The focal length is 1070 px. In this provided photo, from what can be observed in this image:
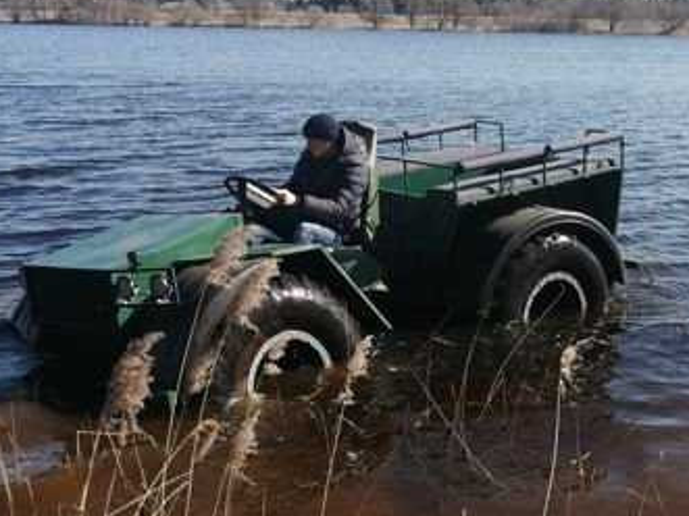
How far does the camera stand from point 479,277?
7.00 metres

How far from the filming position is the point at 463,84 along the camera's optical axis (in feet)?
112

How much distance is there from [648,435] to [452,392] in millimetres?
1244

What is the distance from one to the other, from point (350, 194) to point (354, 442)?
1662 mm

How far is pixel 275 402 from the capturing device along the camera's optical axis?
6.12m

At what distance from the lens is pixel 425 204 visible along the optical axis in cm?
702

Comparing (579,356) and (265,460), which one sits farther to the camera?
(579,356)

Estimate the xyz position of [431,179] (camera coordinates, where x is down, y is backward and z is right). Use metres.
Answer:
(-0.56, -7.61, 0.63)

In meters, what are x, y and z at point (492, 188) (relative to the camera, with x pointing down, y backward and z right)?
(-0.47, -7.17, 1.00)

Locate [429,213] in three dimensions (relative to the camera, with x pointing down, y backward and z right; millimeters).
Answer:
(-295, -7019, 566)

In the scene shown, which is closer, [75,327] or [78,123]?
[75,327]

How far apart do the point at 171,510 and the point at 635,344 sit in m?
4.20

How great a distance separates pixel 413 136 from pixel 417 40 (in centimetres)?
6332

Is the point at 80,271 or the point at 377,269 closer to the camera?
the point at 80,271

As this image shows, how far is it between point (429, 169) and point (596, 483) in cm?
320

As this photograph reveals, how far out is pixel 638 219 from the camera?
1243 centimetres

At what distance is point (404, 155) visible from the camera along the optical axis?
26.6 feet

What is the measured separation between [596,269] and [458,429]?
2077mm

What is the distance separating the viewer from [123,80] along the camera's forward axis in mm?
32774

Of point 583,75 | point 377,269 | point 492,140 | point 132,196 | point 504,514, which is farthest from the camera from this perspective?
point 583,75

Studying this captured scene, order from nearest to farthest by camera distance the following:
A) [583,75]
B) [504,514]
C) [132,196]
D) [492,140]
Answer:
[504,514], [132,196], [492,140], [583,75]

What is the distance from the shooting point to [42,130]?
20.3m

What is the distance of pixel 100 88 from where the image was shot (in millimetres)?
29600
